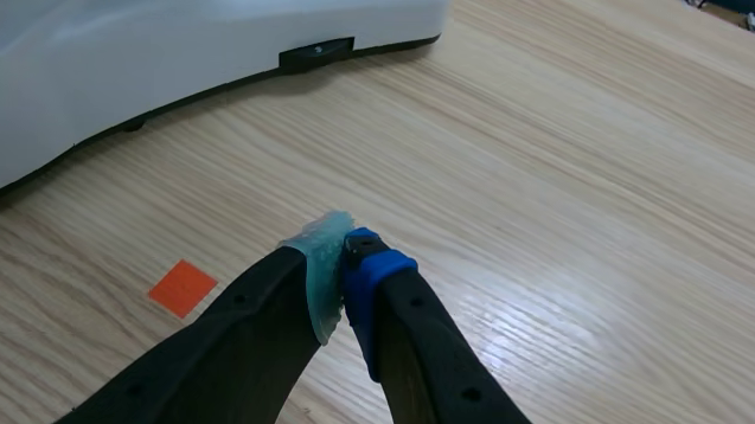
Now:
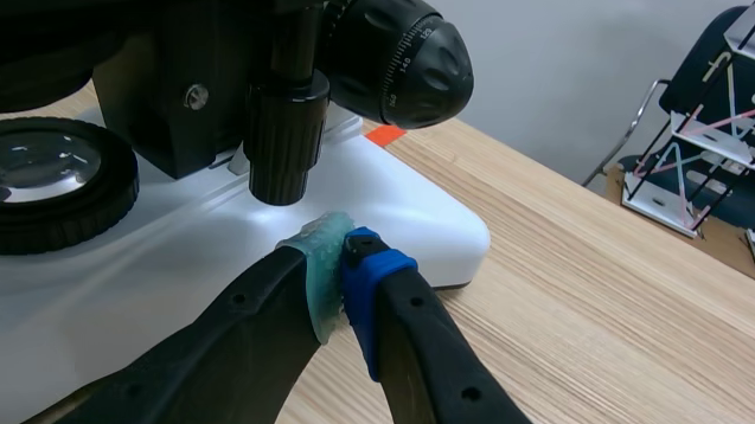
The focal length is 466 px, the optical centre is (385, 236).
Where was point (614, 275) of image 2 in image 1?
[588, 29]
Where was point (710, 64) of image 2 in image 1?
out of view
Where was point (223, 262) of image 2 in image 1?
[183, 5]
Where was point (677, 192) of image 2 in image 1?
out of view
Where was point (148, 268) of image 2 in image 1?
[108, 7]
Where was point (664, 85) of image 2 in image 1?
out of view
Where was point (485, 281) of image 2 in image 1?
[456, 41]
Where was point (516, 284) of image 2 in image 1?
[487, 42]
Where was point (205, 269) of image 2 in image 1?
[166, 12]
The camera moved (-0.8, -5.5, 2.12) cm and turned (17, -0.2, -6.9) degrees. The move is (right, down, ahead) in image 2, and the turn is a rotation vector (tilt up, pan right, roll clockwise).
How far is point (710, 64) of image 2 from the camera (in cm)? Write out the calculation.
Match in image 1: out of view, so can't triangulate
Depth ≈ 88.2 cm
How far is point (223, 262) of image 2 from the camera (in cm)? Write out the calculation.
Match in image 1: (183, 5)
Lens distortion: small
With the camera's turn undone = (183, 5) rotated by (-17, 0.2, 6.9) degrees = (223, 140)
Shift in y = 140 - 262 = -122 px
Pixels from centre = 140 - 236 = -96 px
Depth = (focal length · move down - pixels from centre · move ahead) / shift = (466 · (-5.5) - (-96) · 2.12) / (-122) = (-2563 - (-203.52)) / (-122) = -2359.48 / (-122) = 19.3 cm
